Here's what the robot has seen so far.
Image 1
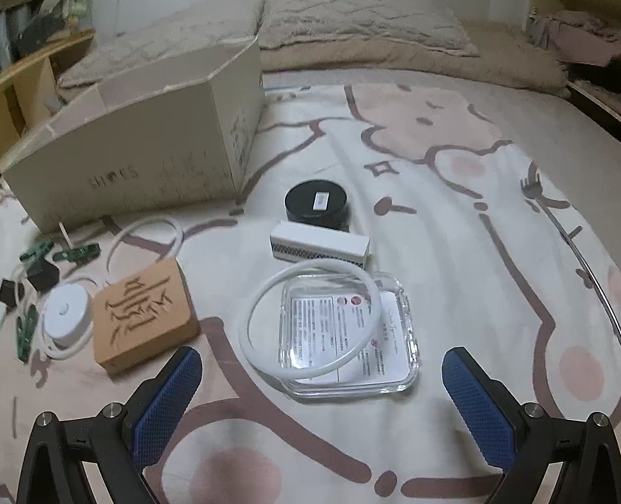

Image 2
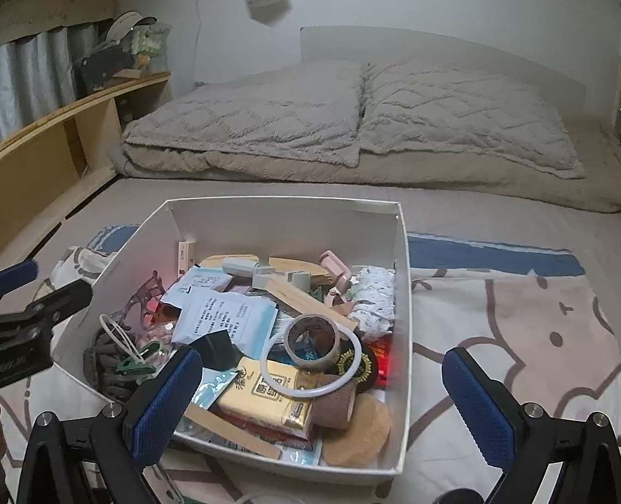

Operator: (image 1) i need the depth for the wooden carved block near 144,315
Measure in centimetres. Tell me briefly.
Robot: Roughly 15.1 centimeters.
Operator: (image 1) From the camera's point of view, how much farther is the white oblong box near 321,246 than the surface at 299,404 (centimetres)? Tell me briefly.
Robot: 5.2 centimeters, approximately.
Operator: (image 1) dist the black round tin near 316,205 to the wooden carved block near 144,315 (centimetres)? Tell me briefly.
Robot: They're about 14.4 centimeters apart.
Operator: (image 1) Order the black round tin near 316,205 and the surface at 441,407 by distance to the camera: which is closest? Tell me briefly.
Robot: Looks like the surface at 441,407.
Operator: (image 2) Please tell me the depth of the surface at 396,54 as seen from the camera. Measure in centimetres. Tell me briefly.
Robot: Looks like 75.4 centimeters.
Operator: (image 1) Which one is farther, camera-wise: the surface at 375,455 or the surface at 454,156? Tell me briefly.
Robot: The surface at 454,156 is deeper.
